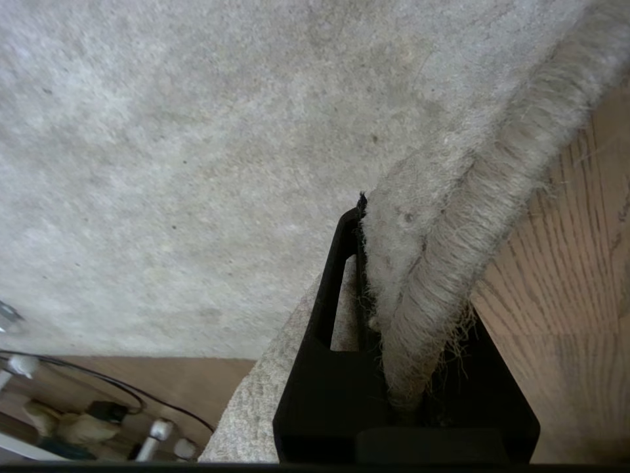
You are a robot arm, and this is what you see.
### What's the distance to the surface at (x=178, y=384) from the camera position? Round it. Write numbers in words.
thirty-three inches

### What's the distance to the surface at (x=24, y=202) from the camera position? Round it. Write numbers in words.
eighteen inches

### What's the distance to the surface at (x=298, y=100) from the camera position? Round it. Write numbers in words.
ten inches

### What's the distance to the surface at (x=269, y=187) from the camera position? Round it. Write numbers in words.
thirteen inches

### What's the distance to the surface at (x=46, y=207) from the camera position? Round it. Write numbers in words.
eighteen inches

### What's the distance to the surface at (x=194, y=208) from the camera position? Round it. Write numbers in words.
fifteen inches

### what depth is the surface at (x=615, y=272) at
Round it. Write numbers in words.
eleven inches

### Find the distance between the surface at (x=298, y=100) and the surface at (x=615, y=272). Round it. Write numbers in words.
ten inches

